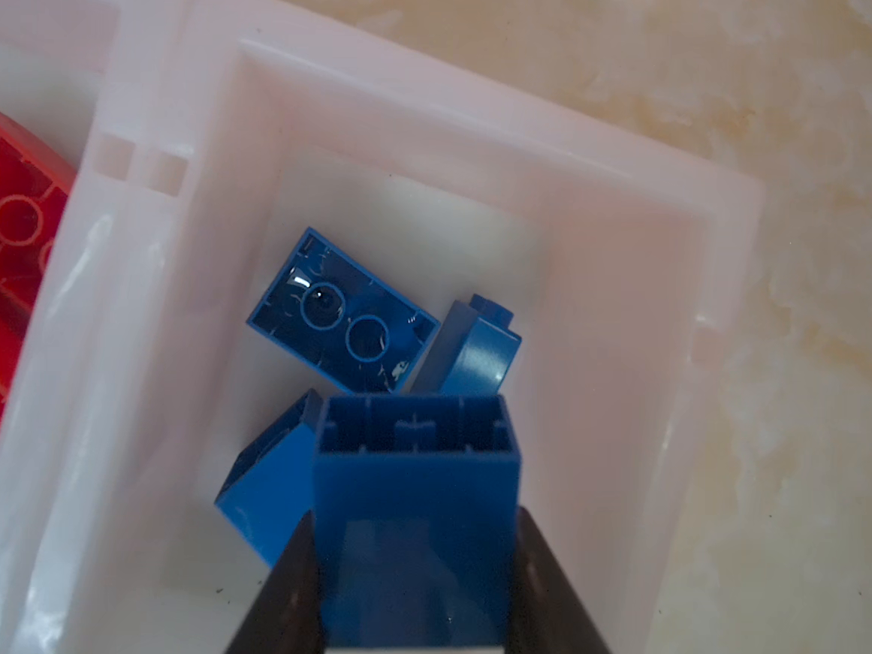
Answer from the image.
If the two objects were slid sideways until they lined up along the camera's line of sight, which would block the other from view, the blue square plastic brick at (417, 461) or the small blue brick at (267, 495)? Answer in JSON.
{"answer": "the blue square plastic brick"}
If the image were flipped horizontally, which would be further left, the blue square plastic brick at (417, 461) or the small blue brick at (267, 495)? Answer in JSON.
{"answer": "the blue square plastic brick"}
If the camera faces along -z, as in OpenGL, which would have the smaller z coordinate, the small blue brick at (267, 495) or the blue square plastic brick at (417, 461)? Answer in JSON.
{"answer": "the small blue brick"}
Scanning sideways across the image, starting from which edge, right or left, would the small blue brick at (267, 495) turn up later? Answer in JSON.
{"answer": "right"}
